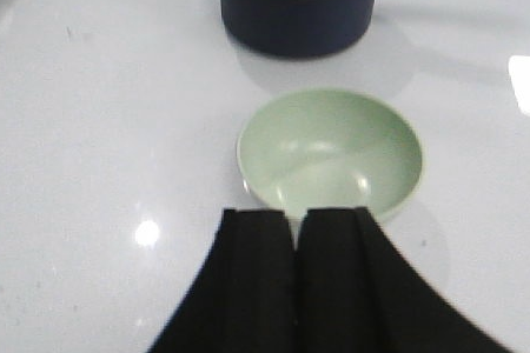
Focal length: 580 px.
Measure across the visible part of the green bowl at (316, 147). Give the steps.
Actual span ≈ 13.3 cm
Edges: (237, 154), (421, 154)
Apparent span = 421 - 237 = 184 px
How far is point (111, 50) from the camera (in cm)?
57.5
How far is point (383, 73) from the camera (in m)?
0.568
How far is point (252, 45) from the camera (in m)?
0.574
